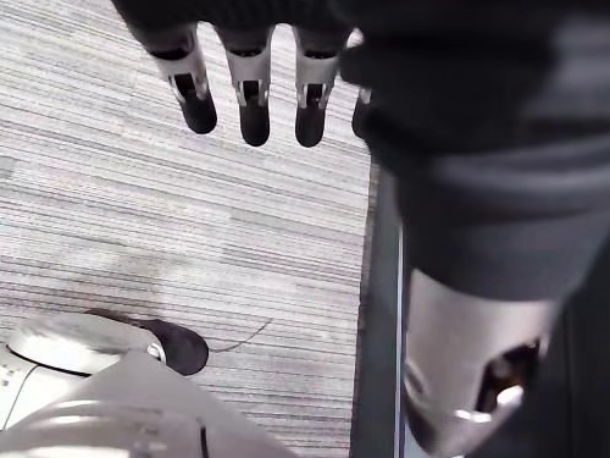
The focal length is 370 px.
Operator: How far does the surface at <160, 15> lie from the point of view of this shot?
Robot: Depth: 3.5 in.
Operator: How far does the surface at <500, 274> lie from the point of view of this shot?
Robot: Depth: 2.9 in.
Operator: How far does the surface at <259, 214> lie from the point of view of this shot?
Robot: Depth: 24.7 in.
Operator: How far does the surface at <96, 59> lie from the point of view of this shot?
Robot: Depth: 23.1 in.
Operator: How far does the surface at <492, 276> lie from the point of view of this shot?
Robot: Depth: 2.9 in.
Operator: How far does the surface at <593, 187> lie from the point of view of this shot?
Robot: Depth: 2.3 in.
